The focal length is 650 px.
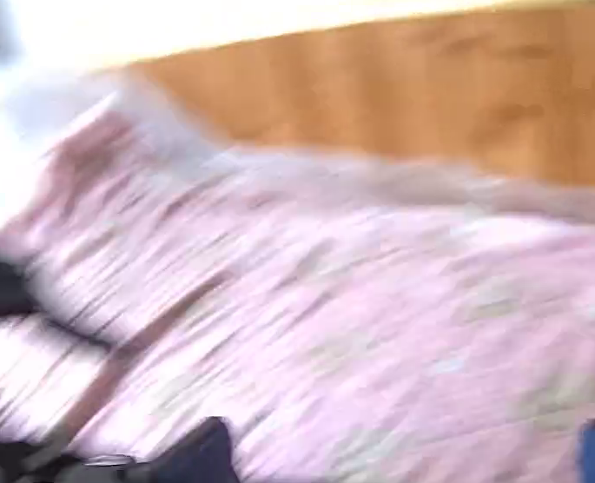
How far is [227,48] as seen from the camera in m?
0.620

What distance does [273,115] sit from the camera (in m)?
0.621

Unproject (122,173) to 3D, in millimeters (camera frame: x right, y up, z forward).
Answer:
(-216, 85, 774)

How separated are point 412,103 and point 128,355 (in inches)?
12.65

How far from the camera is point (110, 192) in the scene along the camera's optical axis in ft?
2.581

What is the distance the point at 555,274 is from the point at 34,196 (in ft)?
2.154

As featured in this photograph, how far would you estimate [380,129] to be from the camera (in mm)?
544

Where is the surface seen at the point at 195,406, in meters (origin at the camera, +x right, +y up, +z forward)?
(-0.076, -0.119, 0.460)

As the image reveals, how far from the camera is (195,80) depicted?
674 mm

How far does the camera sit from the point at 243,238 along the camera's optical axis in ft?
2.204

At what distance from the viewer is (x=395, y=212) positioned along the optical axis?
1.855 ft

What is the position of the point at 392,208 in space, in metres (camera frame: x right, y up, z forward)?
(0.083, 0.030, 0.567)

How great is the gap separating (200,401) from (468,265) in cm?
23.5

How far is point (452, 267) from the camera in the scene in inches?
20.13

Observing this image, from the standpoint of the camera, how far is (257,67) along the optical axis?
0.606m
